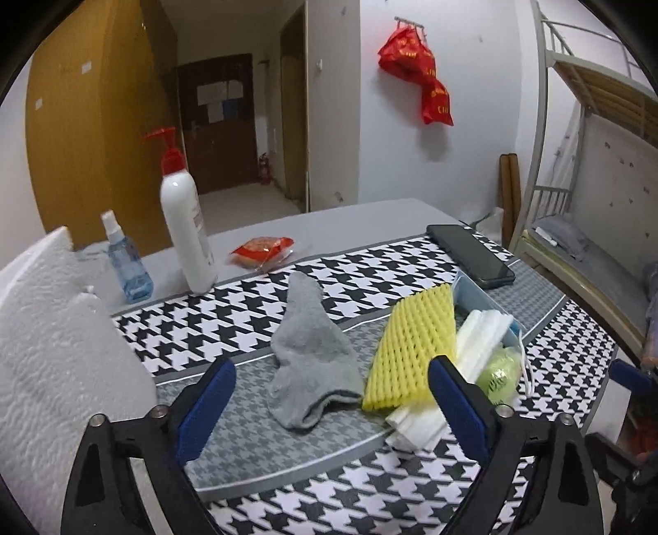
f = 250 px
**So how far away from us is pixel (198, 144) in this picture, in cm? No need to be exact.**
approximately 278 cm

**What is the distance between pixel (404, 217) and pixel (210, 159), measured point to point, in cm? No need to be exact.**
approximately 355 cm

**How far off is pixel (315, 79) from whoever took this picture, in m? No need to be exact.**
approximately 1.34 m

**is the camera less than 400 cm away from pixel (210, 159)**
yes

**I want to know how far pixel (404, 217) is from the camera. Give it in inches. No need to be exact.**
approximately 18 in

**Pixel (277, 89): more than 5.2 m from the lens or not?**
no

